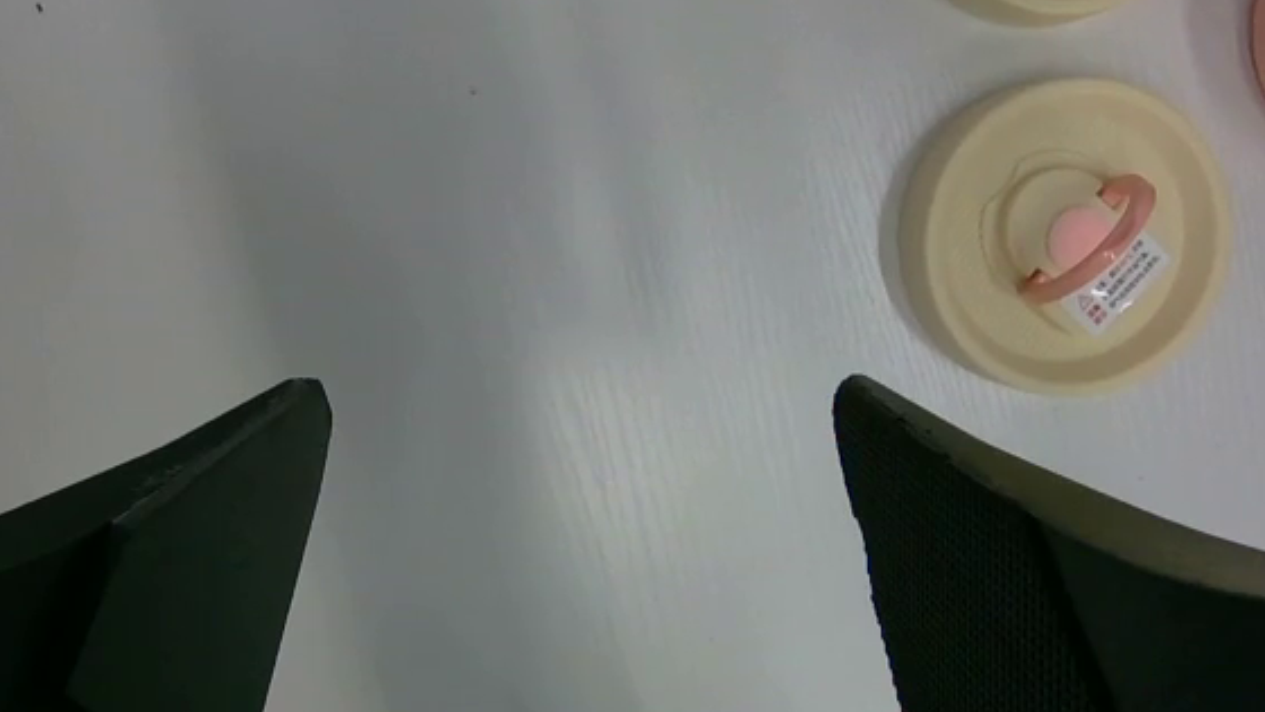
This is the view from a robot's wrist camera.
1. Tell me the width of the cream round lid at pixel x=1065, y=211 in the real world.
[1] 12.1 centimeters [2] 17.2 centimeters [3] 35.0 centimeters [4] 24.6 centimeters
1
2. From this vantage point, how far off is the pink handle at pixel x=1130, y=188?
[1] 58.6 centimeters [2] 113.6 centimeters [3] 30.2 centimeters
3
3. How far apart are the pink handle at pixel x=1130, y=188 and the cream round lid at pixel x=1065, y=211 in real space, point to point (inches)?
0.8 inches
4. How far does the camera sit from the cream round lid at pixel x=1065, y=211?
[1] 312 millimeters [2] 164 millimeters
1
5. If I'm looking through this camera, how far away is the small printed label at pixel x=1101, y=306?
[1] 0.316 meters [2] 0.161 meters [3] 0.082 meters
1
